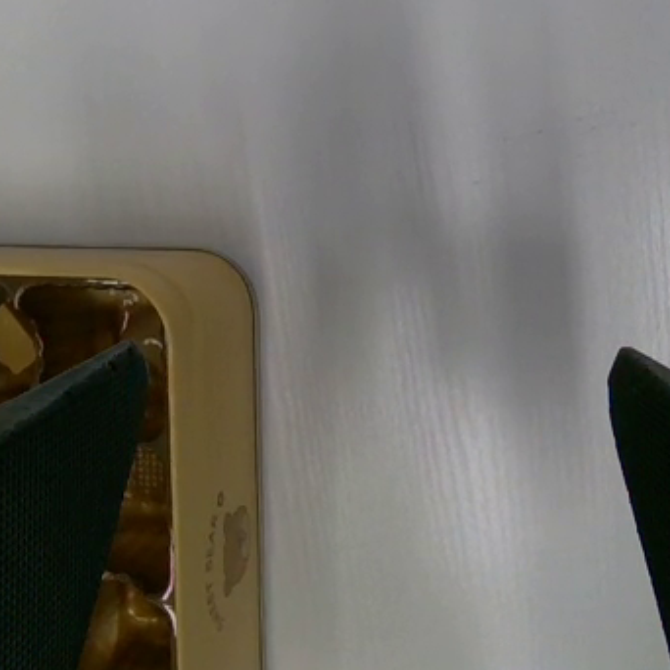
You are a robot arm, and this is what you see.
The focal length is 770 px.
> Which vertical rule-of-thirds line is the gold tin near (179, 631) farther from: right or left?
right
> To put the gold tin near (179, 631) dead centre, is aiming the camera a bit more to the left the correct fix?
yes
